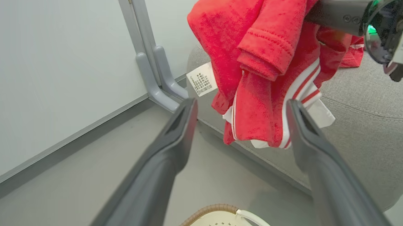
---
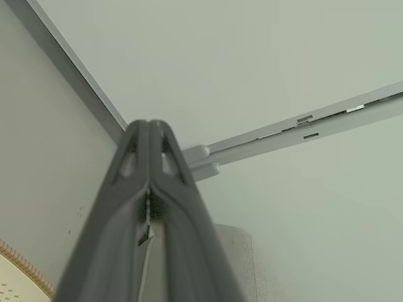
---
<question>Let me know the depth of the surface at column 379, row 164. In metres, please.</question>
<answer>0.967 m</answer>
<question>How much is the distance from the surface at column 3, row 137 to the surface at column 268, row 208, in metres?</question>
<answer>0.756 m</answer>
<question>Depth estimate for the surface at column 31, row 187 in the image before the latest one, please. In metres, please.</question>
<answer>0.719 m</answer>
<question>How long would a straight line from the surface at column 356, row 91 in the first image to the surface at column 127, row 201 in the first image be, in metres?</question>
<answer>0.396 m</answer>
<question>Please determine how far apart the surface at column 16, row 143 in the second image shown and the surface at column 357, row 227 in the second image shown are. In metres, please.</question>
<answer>0.954 m</answer>
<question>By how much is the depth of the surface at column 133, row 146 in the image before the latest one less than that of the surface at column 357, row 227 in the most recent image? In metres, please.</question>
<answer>0.348 m</answer>
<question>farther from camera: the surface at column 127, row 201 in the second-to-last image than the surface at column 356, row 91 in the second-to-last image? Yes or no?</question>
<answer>no</answer>
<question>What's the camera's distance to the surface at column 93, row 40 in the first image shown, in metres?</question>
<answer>0.670 m</answer>
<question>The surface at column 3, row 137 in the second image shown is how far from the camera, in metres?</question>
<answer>0.621 m</answer>
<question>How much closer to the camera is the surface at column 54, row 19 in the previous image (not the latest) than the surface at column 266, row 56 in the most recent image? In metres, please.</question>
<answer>0.191 m</answer>
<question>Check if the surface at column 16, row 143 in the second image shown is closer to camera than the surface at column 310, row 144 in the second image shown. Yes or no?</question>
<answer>yes</answer>
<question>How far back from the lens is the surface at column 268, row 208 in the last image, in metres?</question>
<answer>1.099 m</answer>
